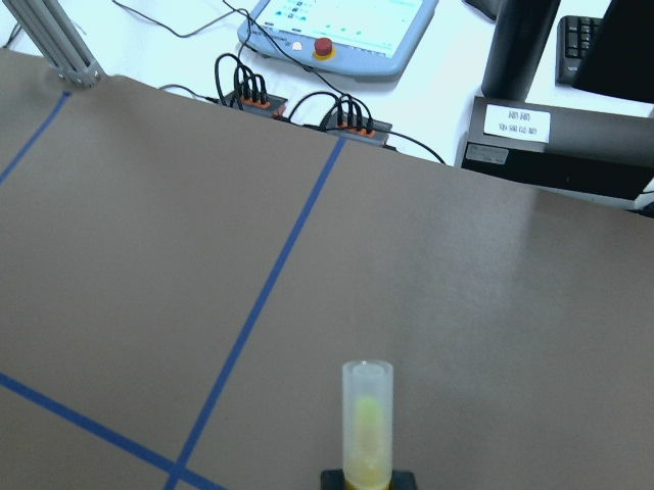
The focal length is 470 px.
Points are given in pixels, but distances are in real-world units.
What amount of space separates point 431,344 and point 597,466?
0.17 m

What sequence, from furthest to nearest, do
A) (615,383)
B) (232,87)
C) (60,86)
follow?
1. (232,87)
2. (60,86)
3. (615,383)

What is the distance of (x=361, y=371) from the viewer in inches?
6.12

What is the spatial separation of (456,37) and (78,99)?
1.956ft

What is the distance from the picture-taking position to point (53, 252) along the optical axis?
550mm

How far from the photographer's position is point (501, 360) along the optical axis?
441mm

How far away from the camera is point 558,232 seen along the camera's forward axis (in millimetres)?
494

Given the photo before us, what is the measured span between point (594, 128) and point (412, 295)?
33.9 cm

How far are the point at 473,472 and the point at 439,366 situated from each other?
0.09 m

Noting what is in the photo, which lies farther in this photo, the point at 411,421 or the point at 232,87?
the point at 232,87

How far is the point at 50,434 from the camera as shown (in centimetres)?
45.3

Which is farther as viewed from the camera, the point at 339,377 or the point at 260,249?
the point at 260,249

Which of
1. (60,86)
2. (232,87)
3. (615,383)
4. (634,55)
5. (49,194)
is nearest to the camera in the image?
(615,383)

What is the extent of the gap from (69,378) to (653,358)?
56.1cm

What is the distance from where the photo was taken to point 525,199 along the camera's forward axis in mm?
515

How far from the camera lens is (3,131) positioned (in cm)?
65.3

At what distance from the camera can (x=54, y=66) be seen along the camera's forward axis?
2.168 feet

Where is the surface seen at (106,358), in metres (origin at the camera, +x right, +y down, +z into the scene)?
(-0.226, 0.119, 0.483)

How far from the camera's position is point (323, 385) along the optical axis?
0.45 meters

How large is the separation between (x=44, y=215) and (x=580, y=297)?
24.10 inches

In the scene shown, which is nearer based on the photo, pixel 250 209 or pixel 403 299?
pixel 403 299

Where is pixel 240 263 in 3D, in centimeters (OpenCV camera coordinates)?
(-9.5, 2.3, 51.8)

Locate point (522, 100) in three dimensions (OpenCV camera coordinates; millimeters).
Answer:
(291, -213, 702)
